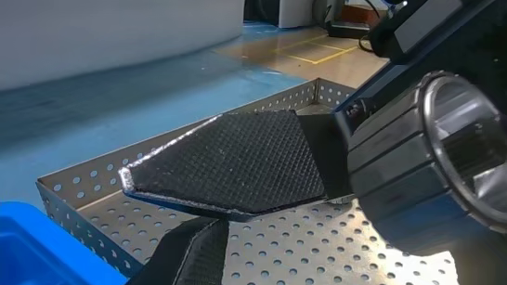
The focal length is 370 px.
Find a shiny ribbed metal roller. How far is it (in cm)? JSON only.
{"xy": [438, 168], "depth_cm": 6.4}
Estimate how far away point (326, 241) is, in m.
0.29
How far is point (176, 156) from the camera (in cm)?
7.9
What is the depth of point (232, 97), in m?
0.53
